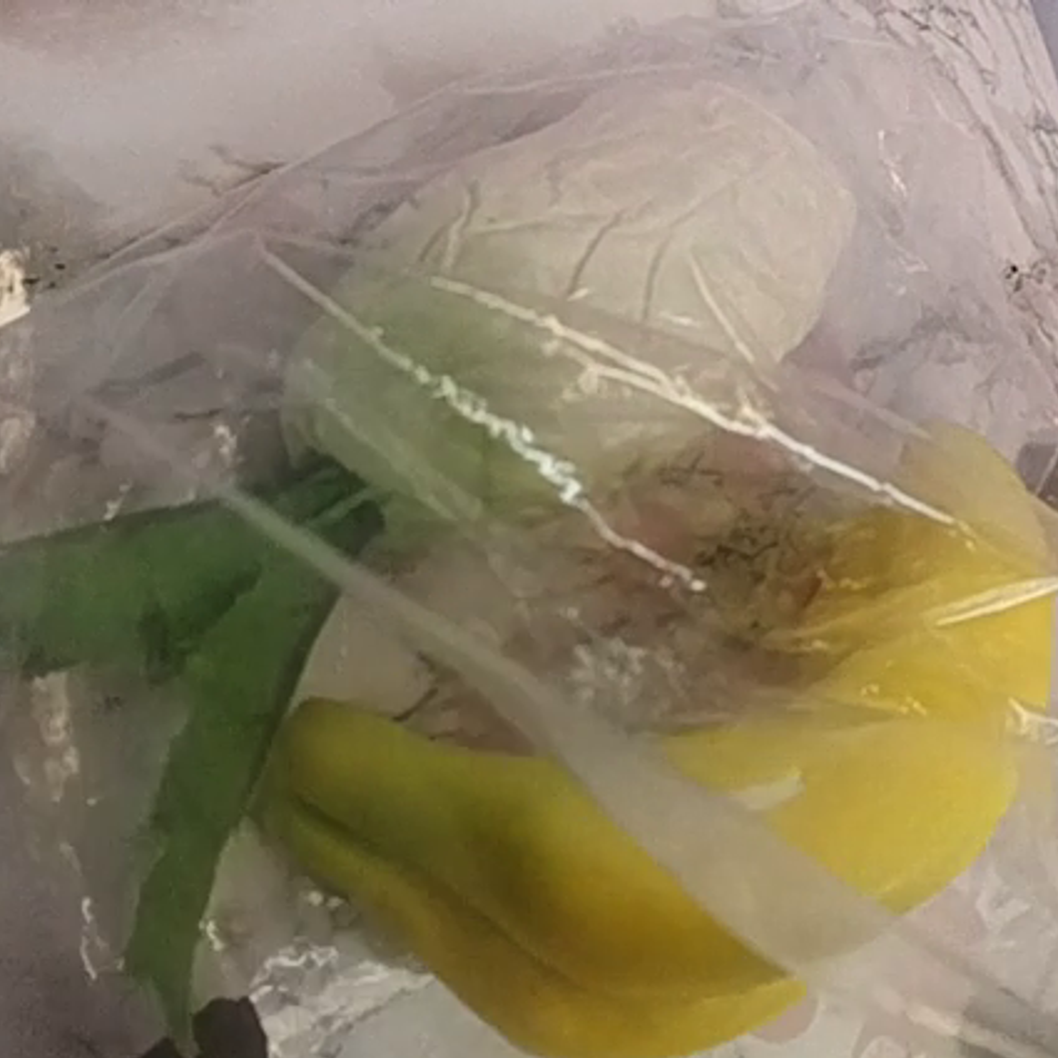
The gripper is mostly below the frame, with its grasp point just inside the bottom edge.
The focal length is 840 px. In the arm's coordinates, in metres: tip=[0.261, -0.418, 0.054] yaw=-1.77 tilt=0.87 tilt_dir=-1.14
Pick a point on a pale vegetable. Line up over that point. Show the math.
Pale vegetable: at (613, 212)
Going straight down, the gripper lands at: (423, 960)
Offset right in the picture ≈ 0.007 m
Offset up in the picture ≈ 0.107 m
Picture right, in the arm's axes = (cos(yaw), sin(yaw)) = (cos(-1.77), sin(-1.77)) = (-0.198, -0.980)
Picture up, in the arm's axes = (-sin(yaw), cos(yaw)) = (0.980, -0.198)
Move = offset right * picture right + offset up * picture up = 0.007 * (-0.198, -0.980) + 0.107 * (0.980, -0.198) = (0.103, -0.028) m
New position = tip + move = (0.261, -0.418) + (0.103, -0.028) = (0.364, -0.446) m
Length of the move = sqrt(0.103^2 + (-0.028)^2) = 0.107 m
Lined up to begin with (within 0.02 m)? 0.107 >= 0.02, so no
